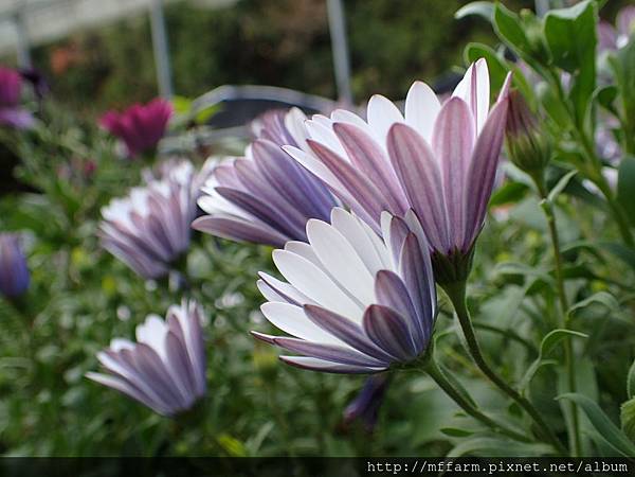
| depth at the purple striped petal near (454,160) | 10.2 in |
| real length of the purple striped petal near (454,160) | 1.3 in |
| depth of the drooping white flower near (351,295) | 10.4 in |
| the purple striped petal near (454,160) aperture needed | 0.3 in |
